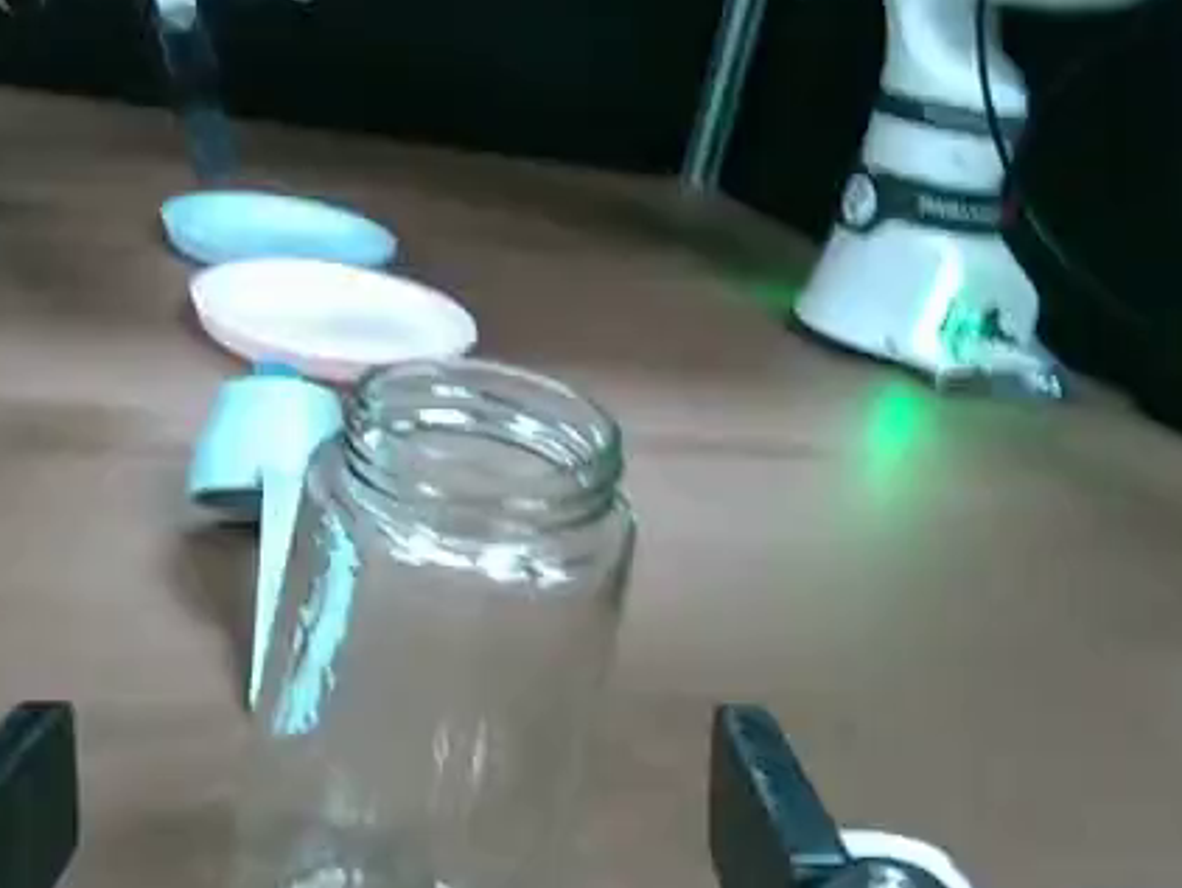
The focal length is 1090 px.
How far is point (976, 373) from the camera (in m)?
0.854
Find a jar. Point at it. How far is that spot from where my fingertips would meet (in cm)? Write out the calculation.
Where the fingertips would meet: pixel (401, 721), depth ≈ 15.6 cm
Jar: pixel (463, 542), depth ≈ 20.3 cm
Ahead = object depth − fingertip depth = 20.3 − 15.6 = 4.7 cm
Right of the fingertips ≈ 0.9 cm
Down from the fingertips ≈ -1.8 cm
Straight-line distance = √(ahead² + right² + down²) = √(4.7² + 0.9² + (-1.8)²) = 5.1 cm
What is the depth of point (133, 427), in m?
0.542
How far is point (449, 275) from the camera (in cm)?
89.0
